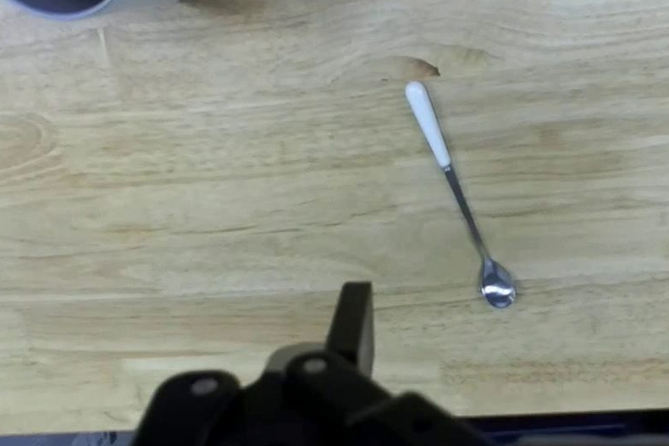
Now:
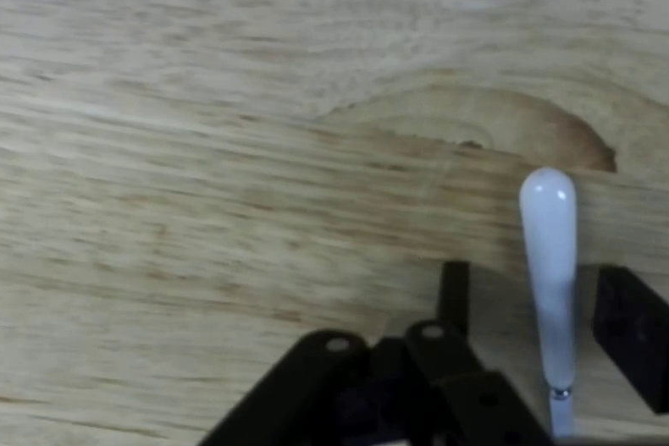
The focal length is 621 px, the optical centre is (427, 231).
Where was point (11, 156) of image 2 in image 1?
[225, 129]
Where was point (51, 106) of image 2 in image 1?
[234, 107]
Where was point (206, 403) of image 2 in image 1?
[316, 210]
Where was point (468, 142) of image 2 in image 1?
[383, 79]
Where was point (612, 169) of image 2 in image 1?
[438, 74]
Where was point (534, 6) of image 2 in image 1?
[390, 24]
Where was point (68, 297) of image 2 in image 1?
[255, 179]
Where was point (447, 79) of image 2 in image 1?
[368, 58]
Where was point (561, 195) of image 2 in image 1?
[419, 91]
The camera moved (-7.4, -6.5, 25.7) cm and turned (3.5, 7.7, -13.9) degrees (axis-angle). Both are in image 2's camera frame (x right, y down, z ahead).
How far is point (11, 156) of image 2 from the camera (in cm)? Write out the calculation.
Match in image 1: (225, 129)
Lens distortion: small
Without the rotation = (225, 129) rotated by (-3.5, -7.7, 13.9) degrees = (159, 105)
Disparity in x = 159 - 11 = 148 px
Pixels from centre = 159 - 427 = -268 px
Depth = (focal length * move right - pixels from centre * move ahead) / disparity = (621 * (-7.4) - (-268) * 25.7) / 148 = (-4595.4 - (-6887.6)) / 148 = 2292.2 / 148 = 15.5 cm
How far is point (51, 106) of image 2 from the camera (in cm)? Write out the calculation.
Match in image 1: (234, 107)
Lens distortion: small
Without the rotation = (234, 107) rotated by (-3.5, -7.7, 13.9) degrees = (175, 86)
Disparity in x = 175 - 51 = 124 px
Pixels from centre = 175 - 427 = -252 px
Depth = (focal length * move right - pixels from centre * move ahead) / disparity = (621 * (-7.4) - (-252) * 25.7) / 124 = (-4595.4 - (-6476.4)) / 124 = 1881 / 124 = 15.2 cm
